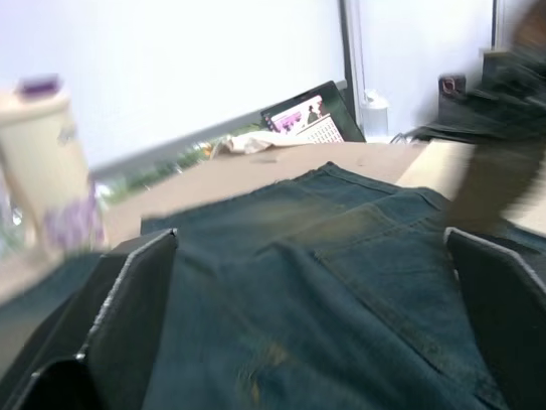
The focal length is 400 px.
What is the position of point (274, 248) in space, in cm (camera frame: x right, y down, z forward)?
(0.1, 3.8, 34.9)

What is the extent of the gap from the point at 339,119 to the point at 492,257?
3.415ft

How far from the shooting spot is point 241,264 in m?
0.326

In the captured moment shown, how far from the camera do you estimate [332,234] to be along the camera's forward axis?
0.370 meters

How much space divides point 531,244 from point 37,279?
43.8 cm

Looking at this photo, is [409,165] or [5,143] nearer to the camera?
[5,143]

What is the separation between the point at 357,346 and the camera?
9.13 inches

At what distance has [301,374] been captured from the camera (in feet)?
0.715

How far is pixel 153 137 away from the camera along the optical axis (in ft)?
2.809

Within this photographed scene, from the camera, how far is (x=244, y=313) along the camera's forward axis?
0.276 meters

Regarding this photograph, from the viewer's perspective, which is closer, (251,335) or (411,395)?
(411,395)

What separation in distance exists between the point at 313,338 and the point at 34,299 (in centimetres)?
25.3

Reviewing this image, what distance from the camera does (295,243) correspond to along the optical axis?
0.357 metres

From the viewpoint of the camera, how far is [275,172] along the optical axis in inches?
23.95

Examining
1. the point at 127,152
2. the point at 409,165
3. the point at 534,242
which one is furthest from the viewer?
the point at 127,152

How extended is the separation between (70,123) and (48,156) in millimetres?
42

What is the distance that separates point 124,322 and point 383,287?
24.3 cm

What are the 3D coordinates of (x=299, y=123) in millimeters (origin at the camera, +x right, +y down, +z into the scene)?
(63, -196, 958)

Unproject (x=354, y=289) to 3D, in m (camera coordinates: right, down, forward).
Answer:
(0.058, 0.061, 0.281)

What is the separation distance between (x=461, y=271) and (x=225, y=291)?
0.743 ft

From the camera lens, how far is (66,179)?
1.321 feet

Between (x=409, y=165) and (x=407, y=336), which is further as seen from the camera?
(x=409, y=165)

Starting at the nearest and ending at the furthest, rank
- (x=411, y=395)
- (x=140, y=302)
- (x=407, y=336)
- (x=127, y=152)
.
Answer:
1. (x=140, y=302)
2. (x=411, y=395)
3. (x=407, y=336)
4. (x=127, y=152)
